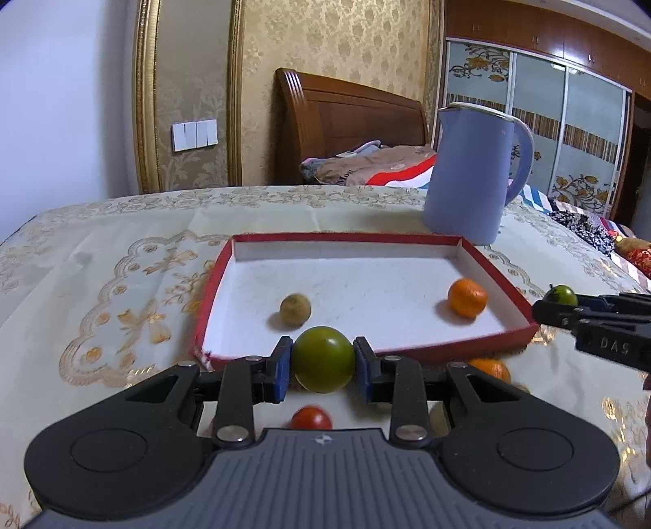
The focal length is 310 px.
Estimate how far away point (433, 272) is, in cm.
37.0
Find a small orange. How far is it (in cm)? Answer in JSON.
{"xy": [466, 296], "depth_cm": 28.6}
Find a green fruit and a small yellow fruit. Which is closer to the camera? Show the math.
Green fruit: at (322, 353), depth: about 13.1 cm
Small yellow fruit: at (295, 307), depth: about 26.6 cm
Depths: 13.1 < 26.6
Answer: green fruit
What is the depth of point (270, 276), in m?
0.341
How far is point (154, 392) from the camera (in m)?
0.078
